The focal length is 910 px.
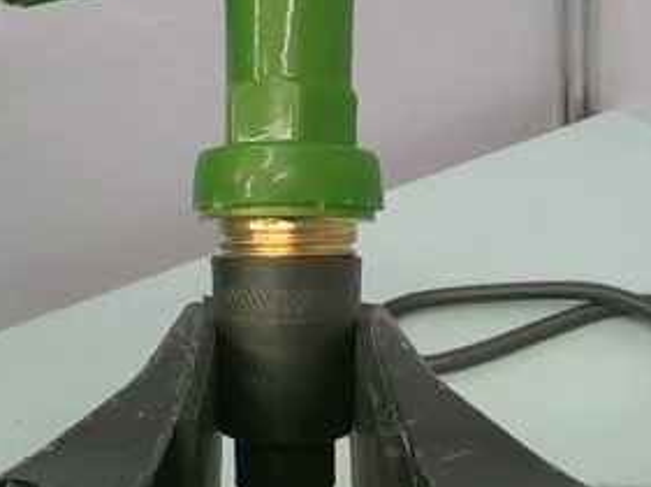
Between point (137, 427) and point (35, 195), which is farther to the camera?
point (35, 195)

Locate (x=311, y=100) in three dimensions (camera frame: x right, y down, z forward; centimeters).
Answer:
(-0.2, -2.0, 12.8)

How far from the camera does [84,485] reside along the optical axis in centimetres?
7.7

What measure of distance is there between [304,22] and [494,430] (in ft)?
0.210

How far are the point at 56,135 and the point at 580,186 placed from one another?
45.0 cm

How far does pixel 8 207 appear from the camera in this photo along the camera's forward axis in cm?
74.7

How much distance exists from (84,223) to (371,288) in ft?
0.856

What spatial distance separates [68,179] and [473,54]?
0.406 metres

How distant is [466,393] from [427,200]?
10.13 inches

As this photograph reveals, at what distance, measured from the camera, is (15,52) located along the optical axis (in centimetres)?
69.7

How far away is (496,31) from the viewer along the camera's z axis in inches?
34.98

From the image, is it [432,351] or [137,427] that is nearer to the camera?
[137,427]

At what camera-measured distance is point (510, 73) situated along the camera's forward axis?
918mm

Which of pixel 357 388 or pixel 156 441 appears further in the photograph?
pixel 357 388

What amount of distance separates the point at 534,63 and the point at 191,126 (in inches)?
14.42

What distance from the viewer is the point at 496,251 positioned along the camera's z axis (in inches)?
28.83

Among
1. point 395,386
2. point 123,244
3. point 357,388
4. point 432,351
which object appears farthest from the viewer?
point 123,244

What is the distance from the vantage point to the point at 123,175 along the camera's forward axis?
0.780 metres

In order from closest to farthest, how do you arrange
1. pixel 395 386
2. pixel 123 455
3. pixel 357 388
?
pixel 123 455
pixel 395 386
pixel 357 388

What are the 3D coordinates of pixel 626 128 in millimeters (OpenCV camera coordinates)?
(291, -111, 883)

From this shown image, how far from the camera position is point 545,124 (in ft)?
3.171

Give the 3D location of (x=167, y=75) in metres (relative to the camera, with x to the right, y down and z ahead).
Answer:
(-0.134, -0.142, 0.761)

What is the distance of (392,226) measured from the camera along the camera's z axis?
0.788m
